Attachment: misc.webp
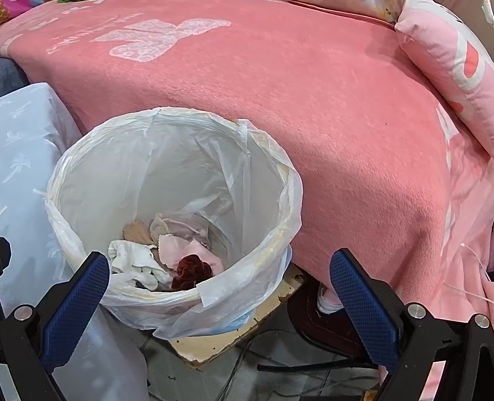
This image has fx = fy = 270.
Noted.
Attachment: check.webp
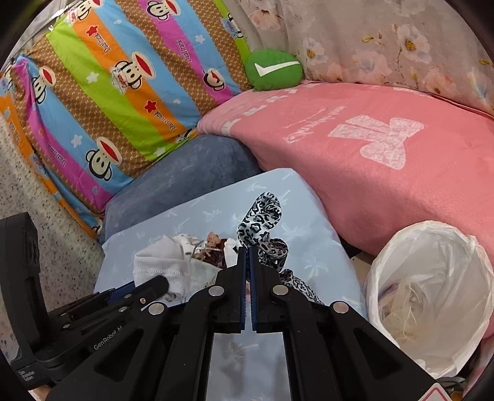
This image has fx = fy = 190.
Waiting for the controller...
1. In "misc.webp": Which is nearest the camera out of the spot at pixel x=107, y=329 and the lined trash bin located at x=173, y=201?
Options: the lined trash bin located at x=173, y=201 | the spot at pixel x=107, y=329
the spot at pixel x=107, y=329
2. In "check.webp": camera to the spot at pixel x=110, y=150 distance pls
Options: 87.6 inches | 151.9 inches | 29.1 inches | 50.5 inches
29.1 inches
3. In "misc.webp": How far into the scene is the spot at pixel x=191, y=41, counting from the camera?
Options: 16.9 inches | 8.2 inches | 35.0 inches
16.9 inches
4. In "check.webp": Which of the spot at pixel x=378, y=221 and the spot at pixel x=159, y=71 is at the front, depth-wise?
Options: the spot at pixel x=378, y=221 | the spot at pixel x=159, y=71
the spot at pixel x=378, y=221
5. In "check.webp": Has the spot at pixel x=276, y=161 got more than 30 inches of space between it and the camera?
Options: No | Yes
No
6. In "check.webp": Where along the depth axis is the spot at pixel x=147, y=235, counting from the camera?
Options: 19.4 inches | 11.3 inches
19.4 inches
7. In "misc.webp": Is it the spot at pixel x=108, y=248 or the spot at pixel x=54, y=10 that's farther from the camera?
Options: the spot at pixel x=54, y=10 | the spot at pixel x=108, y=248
the spot at pixel x=54, y=10
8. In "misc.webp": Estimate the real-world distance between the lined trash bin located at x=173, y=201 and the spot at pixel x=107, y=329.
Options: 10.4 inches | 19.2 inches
10.4 inches
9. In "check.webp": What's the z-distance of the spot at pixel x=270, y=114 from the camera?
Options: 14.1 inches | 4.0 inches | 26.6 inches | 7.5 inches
26.6 inches
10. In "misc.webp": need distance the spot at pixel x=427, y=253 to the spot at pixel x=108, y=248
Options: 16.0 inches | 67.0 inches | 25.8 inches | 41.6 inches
16.0 inches
